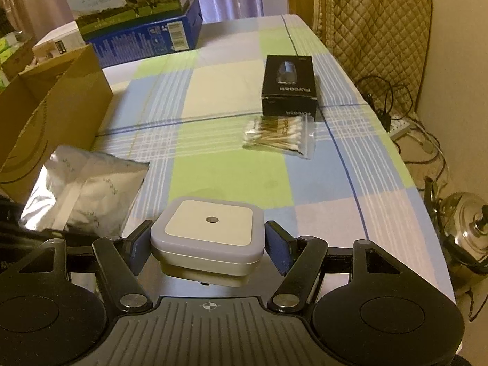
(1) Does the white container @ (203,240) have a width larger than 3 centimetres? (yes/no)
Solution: yes
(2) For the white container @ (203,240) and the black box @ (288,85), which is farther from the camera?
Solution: black box
